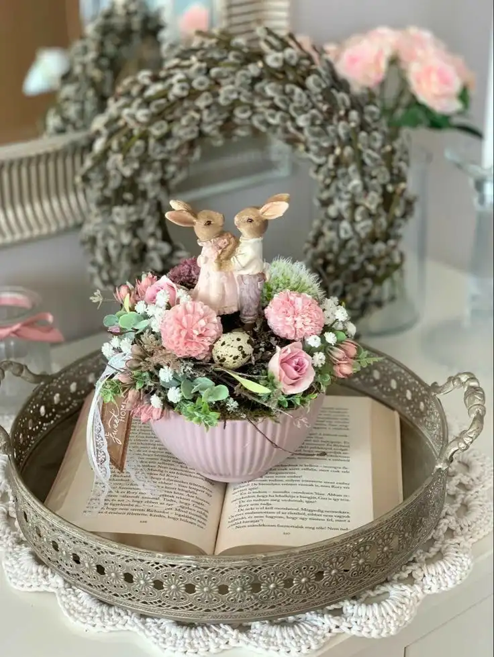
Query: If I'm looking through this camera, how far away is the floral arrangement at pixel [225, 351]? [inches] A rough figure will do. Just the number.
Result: 34
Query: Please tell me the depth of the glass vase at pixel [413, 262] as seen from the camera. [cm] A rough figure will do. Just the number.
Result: 135
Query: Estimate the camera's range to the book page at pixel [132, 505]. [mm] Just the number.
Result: 943
